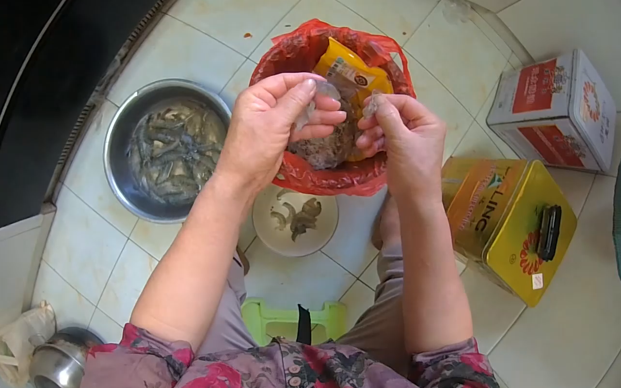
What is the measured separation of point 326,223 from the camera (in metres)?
0.772

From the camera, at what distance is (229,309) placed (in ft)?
1.284

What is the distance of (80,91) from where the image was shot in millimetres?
541

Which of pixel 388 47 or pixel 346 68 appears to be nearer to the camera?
pixel 346 68

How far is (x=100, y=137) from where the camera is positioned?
68.8 cm

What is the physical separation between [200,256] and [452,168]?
0.685m

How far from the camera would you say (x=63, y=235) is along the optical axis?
2.287ft

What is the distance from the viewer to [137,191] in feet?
2.190

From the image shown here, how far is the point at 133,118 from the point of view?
2.131 feet

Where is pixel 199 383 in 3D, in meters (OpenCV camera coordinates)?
(-0.097, 0.169, 0.214)

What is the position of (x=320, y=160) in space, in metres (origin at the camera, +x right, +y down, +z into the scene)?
(0.020, -0.068, 0.607)

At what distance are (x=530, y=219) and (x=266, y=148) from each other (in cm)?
54.0

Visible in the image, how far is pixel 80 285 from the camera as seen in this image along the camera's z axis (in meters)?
0.722

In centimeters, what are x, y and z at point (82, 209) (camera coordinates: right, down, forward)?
(-67.4, 2.2, 70.0)

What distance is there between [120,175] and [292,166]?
1.589ft

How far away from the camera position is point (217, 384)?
0.731ft

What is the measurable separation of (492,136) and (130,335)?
1.009 m

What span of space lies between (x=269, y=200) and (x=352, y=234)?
0.236 meters

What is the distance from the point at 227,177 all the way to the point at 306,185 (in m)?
0.227
